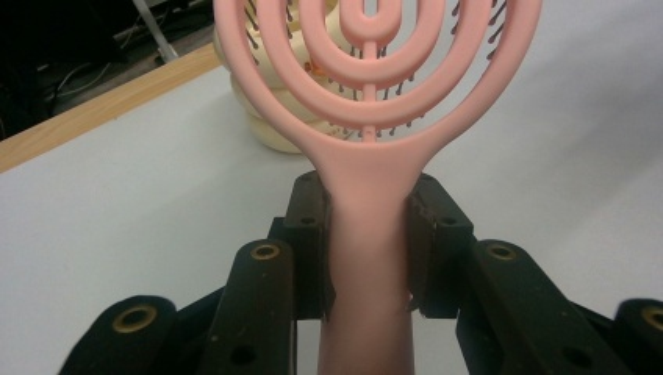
depth reading for the spot at pixel (219,208) ... 257 mm
distance camera to the spot at pixel (111,21) ... 1398 mm
the spot at pixel (64,152) observed depth ... 324 mm
excess range of the spot at pixel (576,172) relative to the spot at pixel (346,346) ... 152 mm
